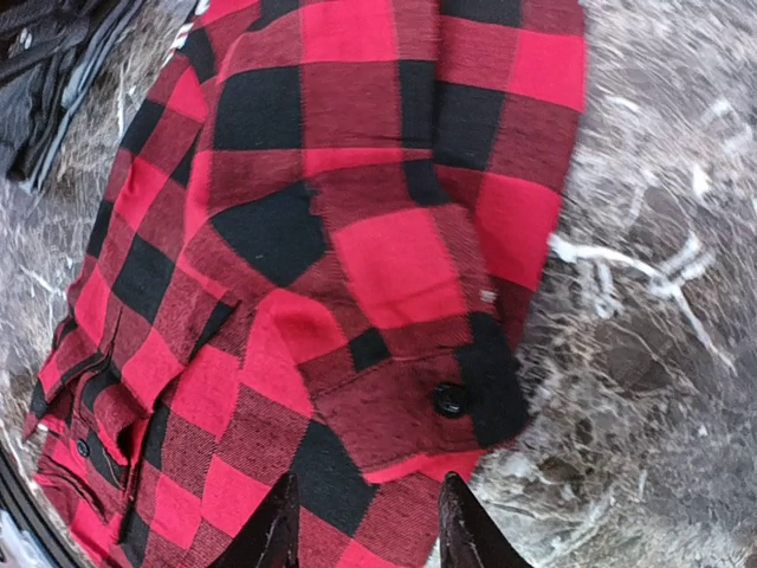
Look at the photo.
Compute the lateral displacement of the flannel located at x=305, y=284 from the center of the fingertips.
0.9 in left
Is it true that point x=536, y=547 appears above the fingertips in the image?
No
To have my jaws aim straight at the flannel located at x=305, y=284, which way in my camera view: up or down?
Up
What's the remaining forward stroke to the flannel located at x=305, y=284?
2.6 in
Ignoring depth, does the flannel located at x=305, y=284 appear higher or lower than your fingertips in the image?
Higher
